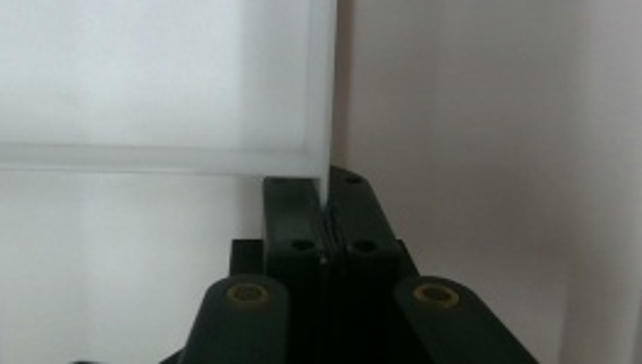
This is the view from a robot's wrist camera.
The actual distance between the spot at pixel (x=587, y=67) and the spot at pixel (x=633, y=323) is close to 93 mm.
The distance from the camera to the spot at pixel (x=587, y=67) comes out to 189 mm.
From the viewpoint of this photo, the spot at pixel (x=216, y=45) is 176 mm away.
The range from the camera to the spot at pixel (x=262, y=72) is 179 mm.
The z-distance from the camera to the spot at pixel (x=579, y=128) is 191 mm.
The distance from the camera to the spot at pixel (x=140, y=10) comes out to 173 mm.
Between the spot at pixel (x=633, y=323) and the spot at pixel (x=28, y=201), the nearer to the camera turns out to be the spot at pixel (x=28, y=201).
